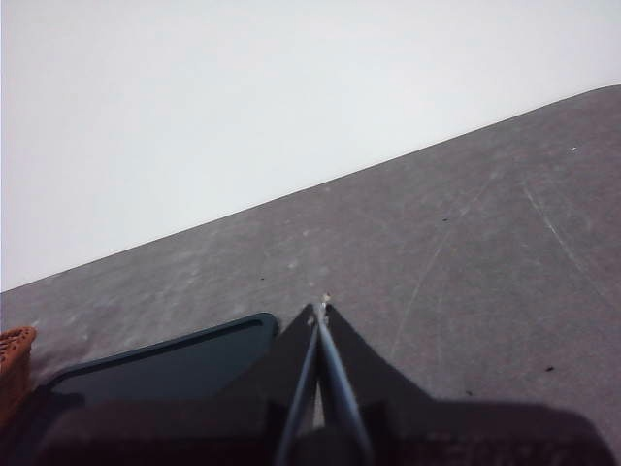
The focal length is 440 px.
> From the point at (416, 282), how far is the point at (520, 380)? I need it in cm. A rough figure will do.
Around 15 centimeters
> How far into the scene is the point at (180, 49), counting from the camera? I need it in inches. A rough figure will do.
Around 28 inches
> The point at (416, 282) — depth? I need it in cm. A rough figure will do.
Around 42 centimeters
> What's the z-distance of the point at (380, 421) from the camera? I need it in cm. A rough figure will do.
Around 6 centimeters
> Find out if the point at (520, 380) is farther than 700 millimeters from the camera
No
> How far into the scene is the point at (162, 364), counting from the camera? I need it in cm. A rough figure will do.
Around 44 centimeters
